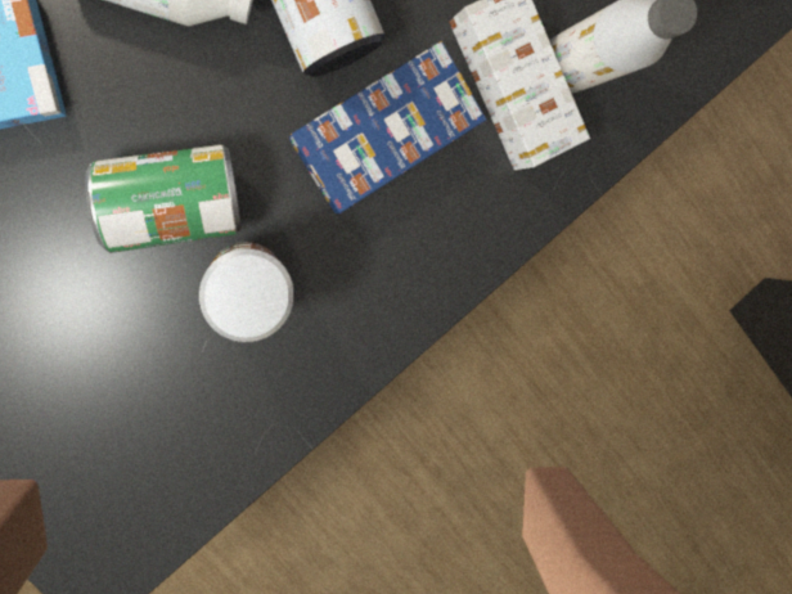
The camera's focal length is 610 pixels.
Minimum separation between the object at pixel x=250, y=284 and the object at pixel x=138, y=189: 8 mm
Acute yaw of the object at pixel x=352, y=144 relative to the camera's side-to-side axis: 32 degrees
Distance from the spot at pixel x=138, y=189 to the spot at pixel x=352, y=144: 183 mm
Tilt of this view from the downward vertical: 16 degrees
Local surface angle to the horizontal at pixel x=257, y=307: 0 degrees
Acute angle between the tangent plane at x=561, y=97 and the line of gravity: 90 degrees
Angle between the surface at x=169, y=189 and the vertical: 82 degrees
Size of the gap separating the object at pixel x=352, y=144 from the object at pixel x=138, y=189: 54 mm
